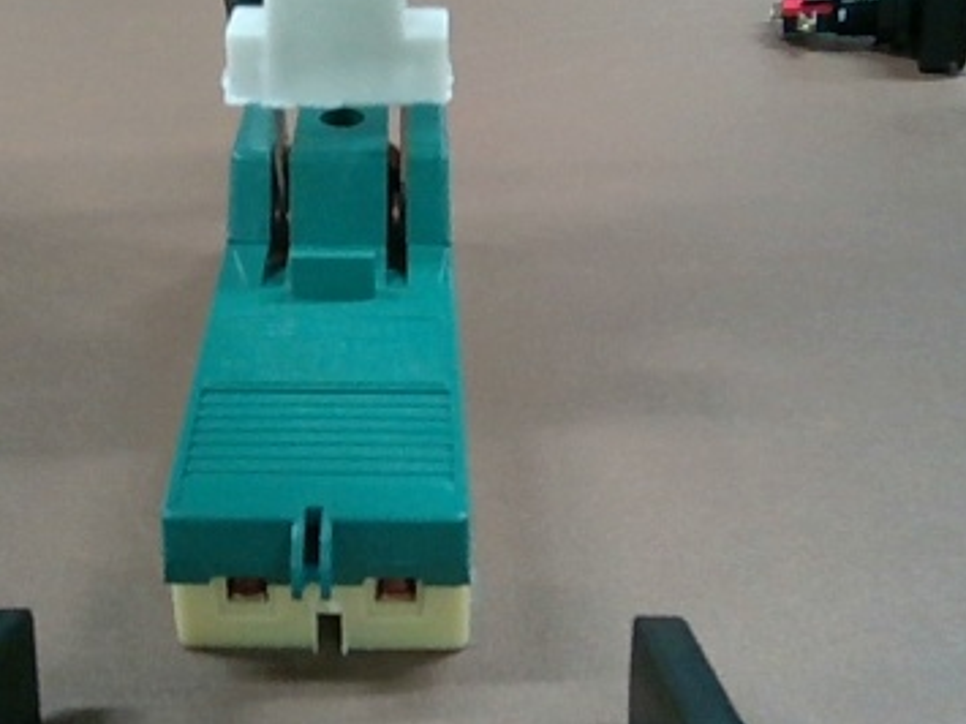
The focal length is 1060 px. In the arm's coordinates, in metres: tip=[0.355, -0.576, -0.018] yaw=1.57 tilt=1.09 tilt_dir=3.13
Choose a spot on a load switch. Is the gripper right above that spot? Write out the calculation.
Load switch: pixel (319, 436)
Where the gripper would land: (331, 682)
Gap right in the image ~ 0.000 m
Gap up in the image ~ 0.015 m
Image right, in the arm's axes = (cos(yaw), sin(yaw)) = (cos(1.57), sin(1.57)) = (0.001, 1.000)
Image up, in the arm's axes = (-sin(yaw), cos(yaw)) = (-1.000, 0.001)
Move = gap right * image right + gap up * image up = 0.000 * (0.001, 1.000) + 0.015 * (-1.000, 0.001) = (-0.015, 0.000) m
Target = tip + move = (0.355, -0.576) + (-0.015, 0.000) = (0.340, -0.576) m
Distance to move = sqrt((-0.015)**2 + 0.000**2) = 0.015 m
Lined up (within 0.02 m)? 0.015 < 0.02, so yes
